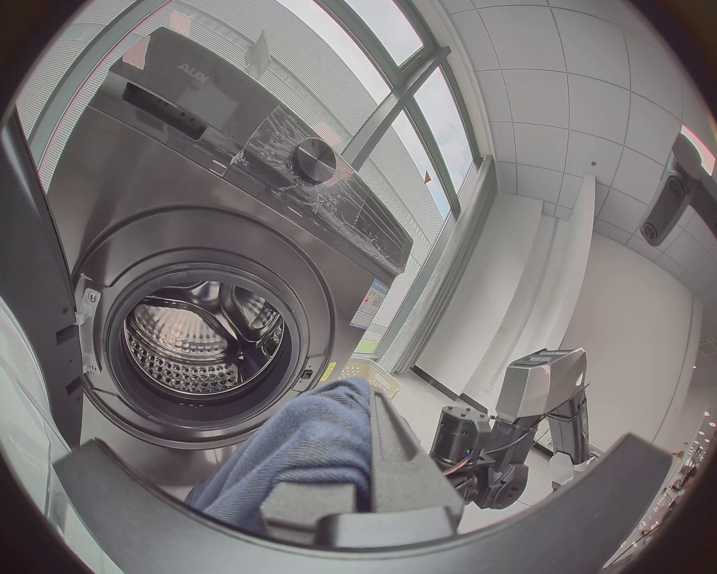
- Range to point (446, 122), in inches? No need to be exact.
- 54 inches.
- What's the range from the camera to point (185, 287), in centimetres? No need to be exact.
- 39 centimetres.
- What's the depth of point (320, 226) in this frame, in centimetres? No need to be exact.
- 27 centimetres.
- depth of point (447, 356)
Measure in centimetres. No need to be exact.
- 211 centimetres.
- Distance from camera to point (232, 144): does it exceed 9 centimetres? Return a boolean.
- True
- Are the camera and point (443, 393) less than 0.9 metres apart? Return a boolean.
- False
